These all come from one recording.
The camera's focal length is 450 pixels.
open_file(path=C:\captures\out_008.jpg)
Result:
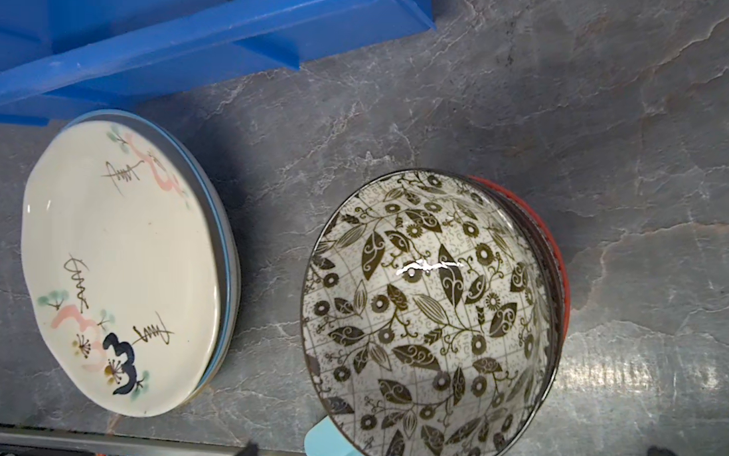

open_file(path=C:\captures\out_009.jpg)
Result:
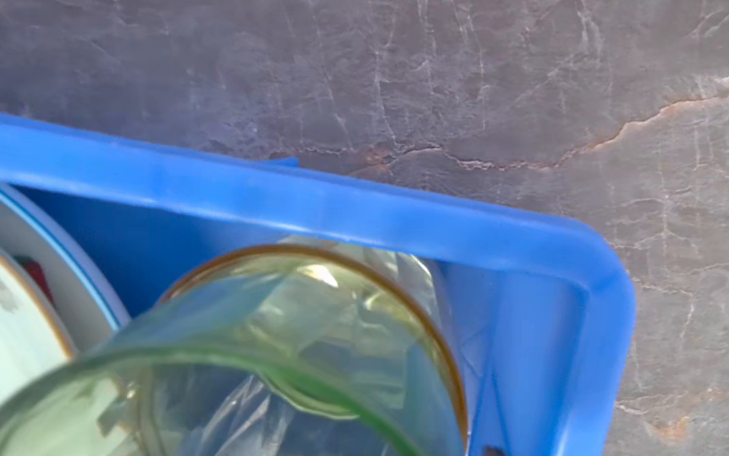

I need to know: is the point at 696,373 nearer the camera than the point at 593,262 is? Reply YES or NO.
NO
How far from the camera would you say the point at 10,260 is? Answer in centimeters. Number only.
17.1
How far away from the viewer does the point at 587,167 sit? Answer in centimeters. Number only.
17.7
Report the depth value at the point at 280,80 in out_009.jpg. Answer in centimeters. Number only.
19.7
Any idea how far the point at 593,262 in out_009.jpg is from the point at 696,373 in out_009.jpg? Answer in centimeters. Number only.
14.8
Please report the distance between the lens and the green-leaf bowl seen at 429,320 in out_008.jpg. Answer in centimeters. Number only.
23.1
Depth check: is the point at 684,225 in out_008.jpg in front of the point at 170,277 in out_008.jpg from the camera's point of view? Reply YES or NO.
YES
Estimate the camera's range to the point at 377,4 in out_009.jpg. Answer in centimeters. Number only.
18.4
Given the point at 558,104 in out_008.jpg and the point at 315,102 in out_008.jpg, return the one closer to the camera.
point at 558,104 in out_008.jpg
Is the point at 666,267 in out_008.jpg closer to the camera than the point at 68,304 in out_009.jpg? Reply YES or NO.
NO
